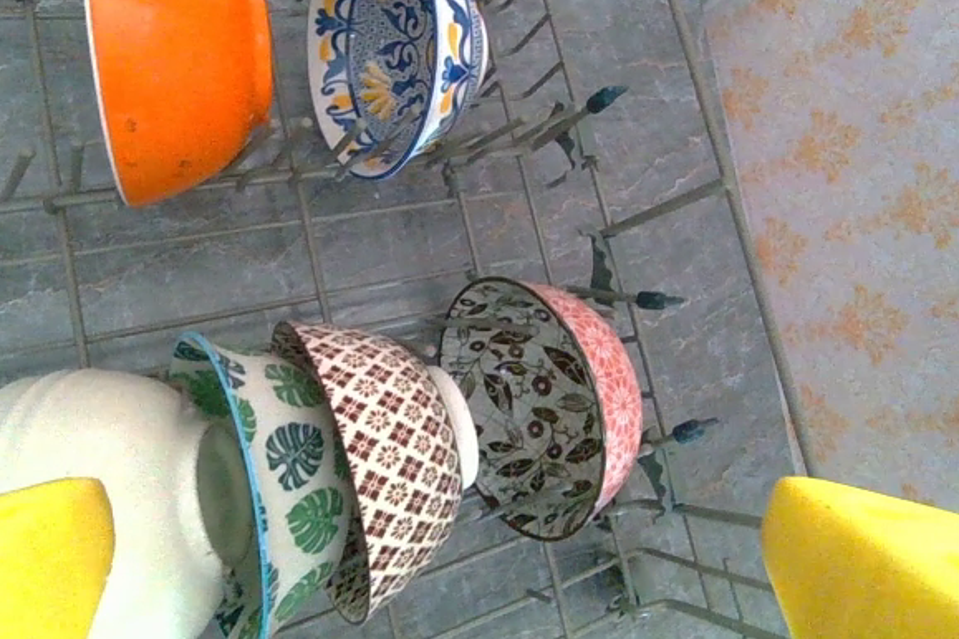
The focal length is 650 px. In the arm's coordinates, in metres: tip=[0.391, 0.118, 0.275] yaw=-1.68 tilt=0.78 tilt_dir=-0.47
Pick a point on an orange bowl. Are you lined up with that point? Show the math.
Orange bowl: pixel (178, 27)
Where the gripper would land if lowered straight down: (303, 472)
Gap right in the image: about -0.053 m
Gap up in the image: about 0.140 m
Image right, in the arm's axes = (cos(yaw), sin(yaw)) = (cos(-1.68), sin(-1.68)) = (-0.109, -0.994)
Image up, in the arm's axes = (-sin(yaw), cos(yaw)) = (0.994, -0.109)
Move = gap right * image right + gap up * image up = -0.053 * (-0.109, -0.994) + 0.140 * (0.994, -0.109) = (0.145, 0.037) m
Goal = tip + move = (0.391, 0.118) + (0.145, 0.037) = (0.536, 0.155) m
Distance to move = sqrt(0.145^2 + 0.037^2) = 0.150 m
Lined up (within 0.02 m)? 0.150 >= 0.02, so no
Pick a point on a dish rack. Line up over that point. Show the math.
Dish rack: pixel (35, 275)
Where the gripper would land if lowered straight down: (303, 472)
Gap right in the image: about -0.116 m
Gap up in the image: about 0.086 m
Image right, in the arm's axes = (cos(yaw), sin(yaw)) = (cos(-1.68), sin(-1.68)) = (-0.109, -0.994)
Image up, in the arm's axes = (-sin(yaw), cos(yaw)) = (0.994, -0.109)
Move = gap right * image right + gap up * image up = -0.116 * (-0.109, -0.994) + 0.086 * (0.994, -0.109) = (0.098, 0.106) m
Goal = tip + move = (0.391, 0.118) + (0.098, 0.106) = (0.489, 0.224) m
Distance to move = sqrt(0.098^2 + 0.106^2) = 0.144 m
Lined up to begin with (within 0.02 m)? 0.144 >= 0.02, so no
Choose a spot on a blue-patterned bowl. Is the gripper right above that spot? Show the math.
Blue-patterned bowl: pixel (399, 55)
Where the gripper would land if lowered straight down: (303, 472)
Gap right in the image: about 0.049 m
Gap up in the image: about 0.212 m
Image right, in the arm's axes = (cos(yaw), sin(yaw)) = (cos(-1.68), sin(-1.68)) = (-0.109, -0.994)
Image up, in the arm's axes = (-sin(yaw), cos(yaw)) = (0.994, -0.109)
Move = gap right * image right + gap up * image up = 0.049 * (-0.109, -0.994) + 0.212 * (0.994, -0.109) = (0.205, -0.072) m
Goal = tip + move = (0.391, 0.118) + (0.205, -0.072) = (0.596, 0.046) m
Distance to move = sqrt(0.205^2 + (-0.072)^2) = 0.217 m
Lined up (within 0.02 m)? 0.217 >= 0.02, so no
